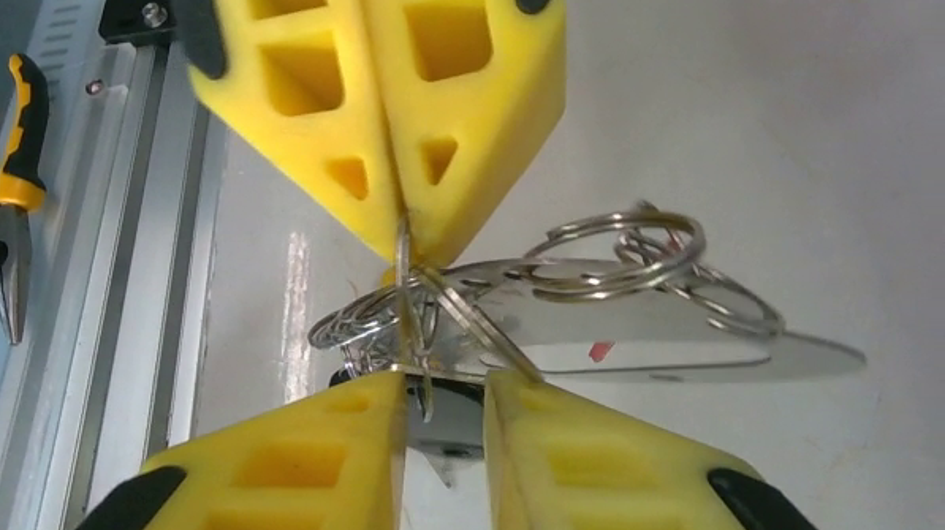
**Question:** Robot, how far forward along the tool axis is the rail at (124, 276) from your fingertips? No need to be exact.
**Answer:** 16cm

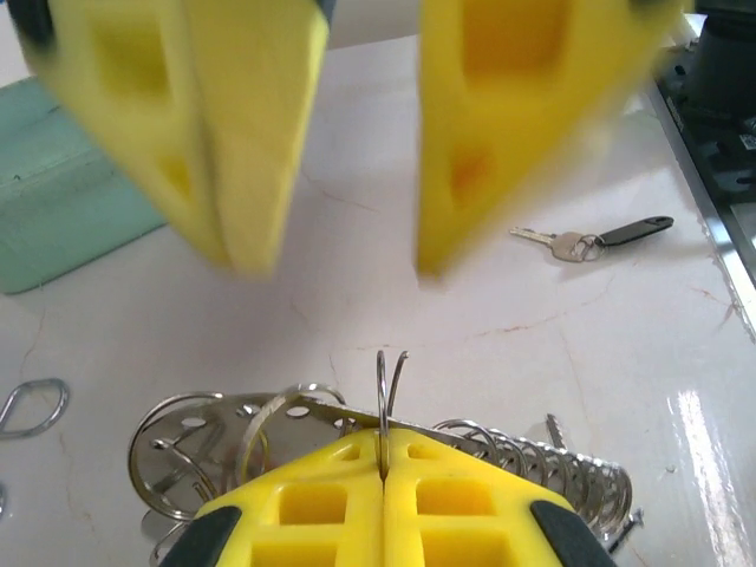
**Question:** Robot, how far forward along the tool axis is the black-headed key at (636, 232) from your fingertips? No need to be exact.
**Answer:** 21cm

